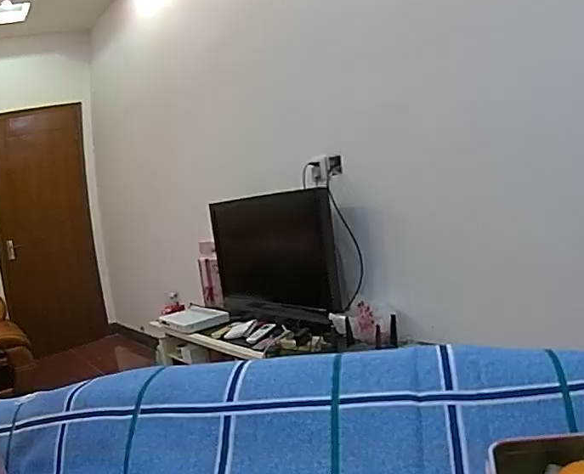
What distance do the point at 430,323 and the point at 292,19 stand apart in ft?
4.40

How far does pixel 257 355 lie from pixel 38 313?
10.253 ft

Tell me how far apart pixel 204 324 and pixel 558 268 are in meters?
1.51

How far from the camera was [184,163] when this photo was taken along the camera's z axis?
2.90 m

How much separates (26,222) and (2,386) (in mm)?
1635

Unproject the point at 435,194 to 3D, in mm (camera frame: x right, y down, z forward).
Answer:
(436, -136, 1561)

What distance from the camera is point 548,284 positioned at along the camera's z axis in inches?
50.36

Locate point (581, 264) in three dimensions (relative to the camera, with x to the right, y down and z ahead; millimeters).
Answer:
(740, 50, 1195)

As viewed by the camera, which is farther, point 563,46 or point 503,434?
point 563,46

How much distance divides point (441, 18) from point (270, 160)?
99.8 cm

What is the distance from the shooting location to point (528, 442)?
24.1 cm

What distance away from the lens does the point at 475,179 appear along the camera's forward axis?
1.44 meters

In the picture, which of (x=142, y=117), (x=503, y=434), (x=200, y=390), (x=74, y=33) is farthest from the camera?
(x=74, y=33)

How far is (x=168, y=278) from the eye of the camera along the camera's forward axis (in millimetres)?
3285

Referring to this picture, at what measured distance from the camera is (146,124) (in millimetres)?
3322

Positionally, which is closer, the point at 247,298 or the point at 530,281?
the point at 530,281

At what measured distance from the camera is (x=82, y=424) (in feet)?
1.25

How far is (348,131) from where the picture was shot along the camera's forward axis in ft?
6.05

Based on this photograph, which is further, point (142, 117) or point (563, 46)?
point (142, 117)

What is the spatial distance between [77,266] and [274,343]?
311.2 centimetres

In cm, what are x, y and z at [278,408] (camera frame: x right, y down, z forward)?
(-1.2, 11.7, 34.6)

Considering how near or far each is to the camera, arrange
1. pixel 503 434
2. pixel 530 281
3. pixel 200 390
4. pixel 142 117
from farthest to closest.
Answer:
pixel 142 117 > pixel 530 281 > pixel 200 390 > pixel 503 434

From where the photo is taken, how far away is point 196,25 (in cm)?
269.2
